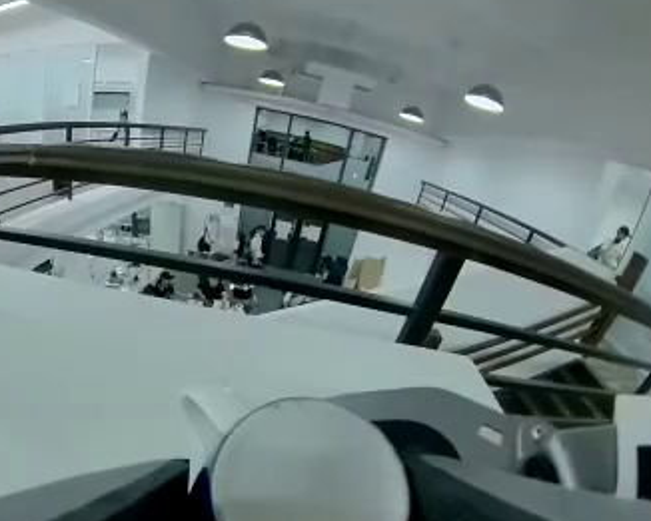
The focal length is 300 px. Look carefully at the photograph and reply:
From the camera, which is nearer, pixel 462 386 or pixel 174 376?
pixel 174 376

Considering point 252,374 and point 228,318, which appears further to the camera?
point 228,318

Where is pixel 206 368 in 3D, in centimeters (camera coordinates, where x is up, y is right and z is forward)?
(-15.4, -17.4, 39.8)

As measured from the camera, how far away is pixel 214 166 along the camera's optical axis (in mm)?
550

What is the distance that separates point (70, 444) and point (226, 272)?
473mm

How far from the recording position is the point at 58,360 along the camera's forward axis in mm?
313

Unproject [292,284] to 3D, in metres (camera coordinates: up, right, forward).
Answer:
(-0.053, -0.075, 0.681)

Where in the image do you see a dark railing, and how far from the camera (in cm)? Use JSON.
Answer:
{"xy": [256, 192], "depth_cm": 56.4}

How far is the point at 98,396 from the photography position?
0.954 ft

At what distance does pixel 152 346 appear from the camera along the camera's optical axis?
402 mm

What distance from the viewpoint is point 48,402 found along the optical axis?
253 mm

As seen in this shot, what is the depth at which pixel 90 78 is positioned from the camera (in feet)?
13.72

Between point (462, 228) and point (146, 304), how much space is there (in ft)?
2.11

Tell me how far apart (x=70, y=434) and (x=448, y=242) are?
0.71 m

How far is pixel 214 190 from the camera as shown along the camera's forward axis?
0.56 metres

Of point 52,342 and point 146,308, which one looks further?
point 146,308

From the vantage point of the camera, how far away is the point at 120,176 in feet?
1.74

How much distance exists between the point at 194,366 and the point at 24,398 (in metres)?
0.24

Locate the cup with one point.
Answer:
(308, 500)
